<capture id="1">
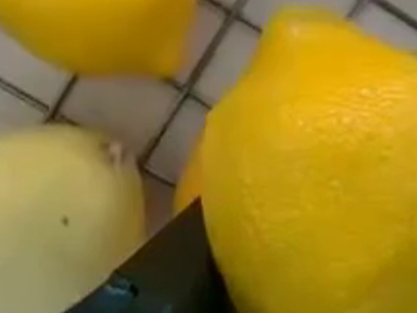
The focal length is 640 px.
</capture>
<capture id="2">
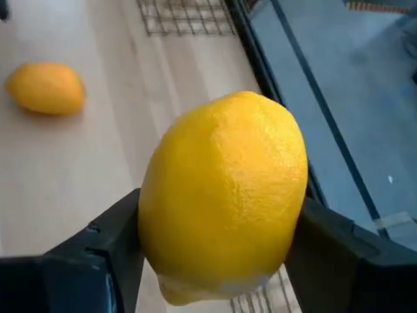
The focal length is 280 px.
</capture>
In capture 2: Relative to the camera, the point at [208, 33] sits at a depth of 46.1 cm.
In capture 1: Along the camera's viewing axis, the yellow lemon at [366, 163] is 7.6 cm out.
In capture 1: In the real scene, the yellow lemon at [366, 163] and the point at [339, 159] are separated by 0.3 cm, point to point.
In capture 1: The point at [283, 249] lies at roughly 7.8 cm from the camera.
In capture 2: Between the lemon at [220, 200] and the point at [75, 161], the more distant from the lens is the point at [75, 161].
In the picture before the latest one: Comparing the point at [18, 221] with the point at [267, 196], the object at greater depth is the point at [18, 221].
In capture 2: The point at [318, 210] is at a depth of 8.7 cm.
